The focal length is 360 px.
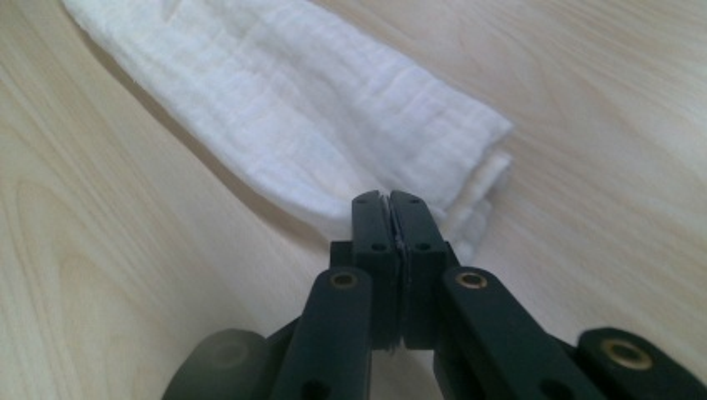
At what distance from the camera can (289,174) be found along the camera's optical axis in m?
0.12

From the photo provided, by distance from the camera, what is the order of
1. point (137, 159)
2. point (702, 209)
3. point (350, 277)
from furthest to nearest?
point (137, 159)
point (702, 209)
point (350, 277)

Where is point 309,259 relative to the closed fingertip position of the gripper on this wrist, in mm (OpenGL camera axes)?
(-23, -13, -6)

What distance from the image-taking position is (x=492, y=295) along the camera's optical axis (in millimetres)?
65

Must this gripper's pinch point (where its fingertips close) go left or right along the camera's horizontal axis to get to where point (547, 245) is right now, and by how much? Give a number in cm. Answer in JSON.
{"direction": "right", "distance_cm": 5.4}

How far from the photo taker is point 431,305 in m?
0.08

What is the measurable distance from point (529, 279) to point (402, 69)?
86 millimetres

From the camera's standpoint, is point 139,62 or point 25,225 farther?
point 139,62

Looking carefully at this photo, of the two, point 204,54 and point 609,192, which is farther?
point 204,54

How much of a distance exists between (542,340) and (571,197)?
0.280ft

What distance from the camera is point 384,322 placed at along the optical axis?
79 mm

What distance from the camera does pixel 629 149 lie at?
0.13m

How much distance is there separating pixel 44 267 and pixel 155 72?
8.7 cm

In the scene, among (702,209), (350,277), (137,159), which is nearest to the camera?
(350,277)

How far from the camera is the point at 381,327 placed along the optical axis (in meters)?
0.08

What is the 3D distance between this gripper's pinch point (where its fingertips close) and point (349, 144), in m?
0.03

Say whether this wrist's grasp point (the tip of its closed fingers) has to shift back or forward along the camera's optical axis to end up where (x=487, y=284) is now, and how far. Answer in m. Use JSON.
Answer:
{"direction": "back", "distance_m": 0.044}

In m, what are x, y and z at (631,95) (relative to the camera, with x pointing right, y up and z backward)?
(0.107, 0.040, -0.139)

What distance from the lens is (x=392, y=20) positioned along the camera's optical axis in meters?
0.17

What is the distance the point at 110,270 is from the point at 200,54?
100 millimetres

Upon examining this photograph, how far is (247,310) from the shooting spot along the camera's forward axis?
0.370 ft

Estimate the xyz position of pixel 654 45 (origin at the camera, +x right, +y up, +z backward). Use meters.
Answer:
(0.125, 0.064, -0.149)

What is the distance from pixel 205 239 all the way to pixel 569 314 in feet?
0.39

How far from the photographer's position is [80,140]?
147 millimetres

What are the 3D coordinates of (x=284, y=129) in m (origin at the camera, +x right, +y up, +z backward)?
(-0.025, 0.026, -0.134)

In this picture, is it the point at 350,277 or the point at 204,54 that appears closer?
the point at 350,277

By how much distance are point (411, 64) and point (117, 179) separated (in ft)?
0.40
